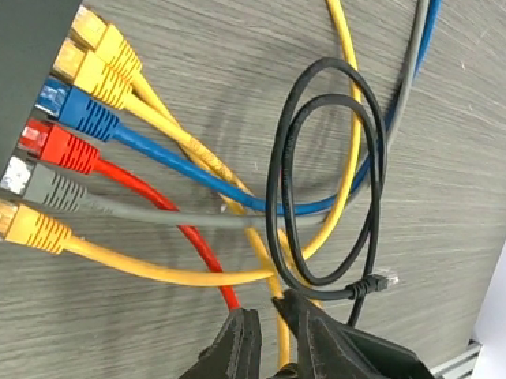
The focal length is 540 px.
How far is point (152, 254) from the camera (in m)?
0.26
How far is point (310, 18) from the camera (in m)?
0.29
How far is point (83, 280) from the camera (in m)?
0.24
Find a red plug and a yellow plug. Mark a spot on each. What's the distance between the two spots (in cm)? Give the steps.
Red plug: pixel (47, 141), depth ~ 18.1 cm
Yellow plug: pixel (19, 224), depth ~ 18.0 cm
Gap across the image ~ 3.0 cm
Depth gap = 18.1 - 18.0 = 0.1 cm
Distance = sqrt(gap across the image**2 + depth gap**2) = sqrt(3.0**2 + 0.1**2) = 3.0 cm
